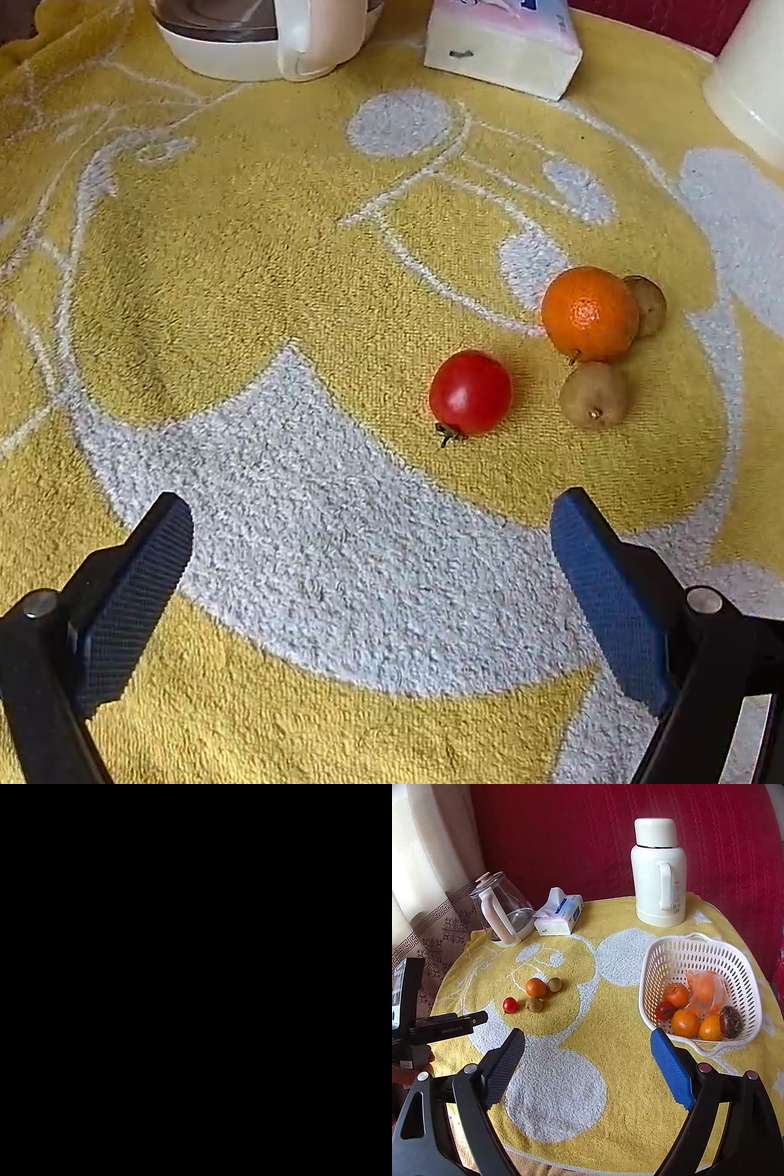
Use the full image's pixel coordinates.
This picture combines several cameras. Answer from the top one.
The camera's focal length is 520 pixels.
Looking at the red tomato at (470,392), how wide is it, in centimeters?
around 2.9 cm
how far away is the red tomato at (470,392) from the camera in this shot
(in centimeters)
around 16.9 cm
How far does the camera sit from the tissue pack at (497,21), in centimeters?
around 24.5 cm
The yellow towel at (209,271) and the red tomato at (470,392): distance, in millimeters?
around 115 mm
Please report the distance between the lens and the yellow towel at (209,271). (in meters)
around 0.203 m
